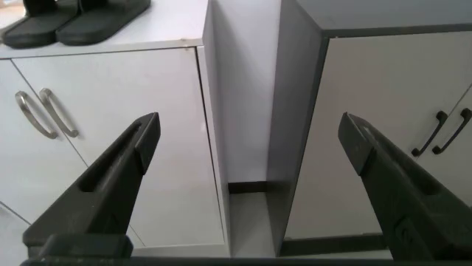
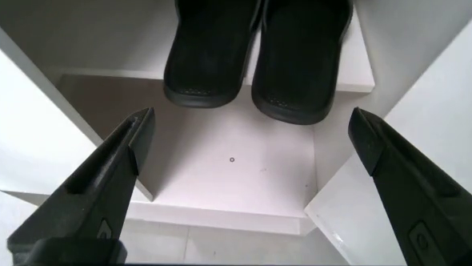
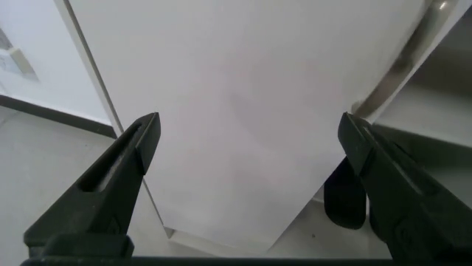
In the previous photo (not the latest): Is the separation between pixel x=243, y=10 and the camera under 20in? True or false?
true

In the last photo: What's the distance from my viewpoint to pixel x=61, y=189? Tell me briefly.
Close to 26.2in.

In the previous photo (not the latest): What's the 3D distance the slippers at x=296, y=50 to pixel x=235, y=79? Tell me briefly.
Roughly 2.1in in a straight line.

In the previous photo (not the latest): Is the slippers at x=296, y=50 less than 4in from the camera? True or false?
false

